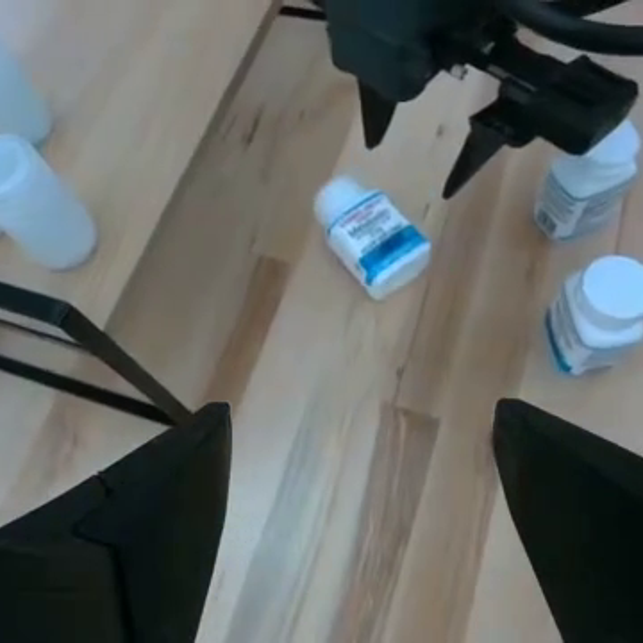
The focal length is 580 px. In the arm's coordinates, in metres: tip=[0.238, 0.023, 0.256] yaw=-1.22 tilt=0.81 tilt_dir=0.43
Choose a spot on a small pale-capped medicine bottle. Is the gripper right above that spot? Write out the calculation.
Small pale-capped medicine bottle: at (602, 304)
Spot straight below the gripper: (365, 552)
Offset right in the image ~ 0.133 m
Offset up in the image ~ 0.116 m
Image right, in the arm's axes = (cos(yaw), sin(yaw)) = (cos(-1.22), sin(-1.22)) = (0.344, -0.939)
Image up, in the arm's axes = (-sin(yaw), cos(yaw)) = (0.939, 0.344)
Move = offset right * image right + offset up * image up = 0.133 * (0.344, -0.939) + 0.116 * (0.939, 0.344) = (0.155, -0.085) m
Target = tip + move = (0.238, 0.023) + (0.155, -0.085) = (0.393, -0.062) m
Distance to move = sqrt(0.155**2 + (-0.085)**2) = 0.177 m
Lined up (within 0.02 m)? 0.177 >= 0.02, so no
